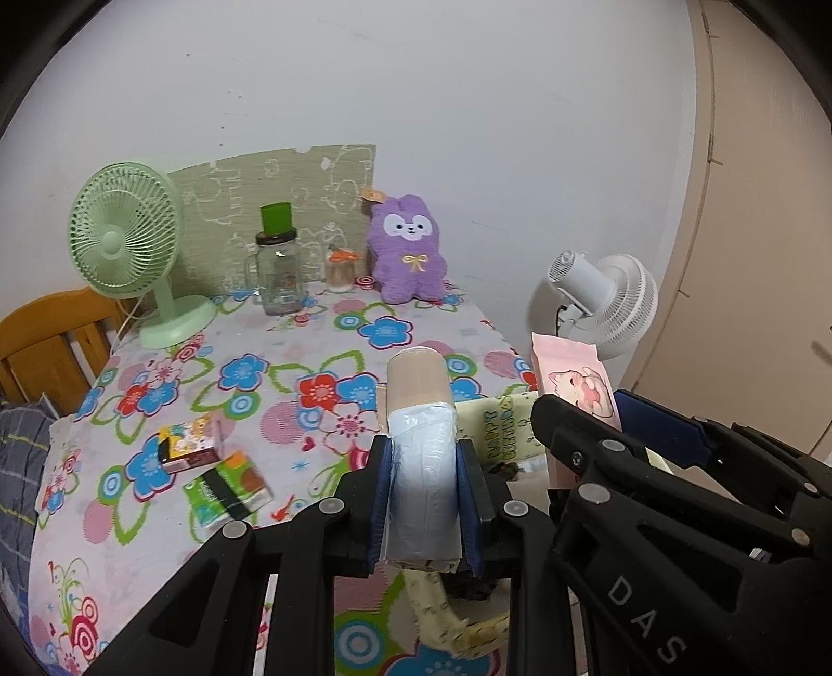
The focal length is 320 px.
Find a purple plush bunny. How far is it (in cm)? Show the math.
Position in the image: (403, 235)
Opposite edges: (373, 254), (438, 244)
Size in pixels = √((438 - 373)² + (254 - 244)²) = 66 px
Actual size ≈ 12.0 cm
Depth = focal length · actual size / size in pixels = 320 · 12.0 / 66 = 58.2 cm
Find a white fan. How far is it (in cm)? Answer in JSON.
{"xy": [613, 297], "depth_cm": 64.5}
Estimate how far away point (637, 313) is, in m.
0.577
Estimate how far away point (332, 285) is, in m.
0.586
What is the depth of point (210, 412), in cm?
32.6
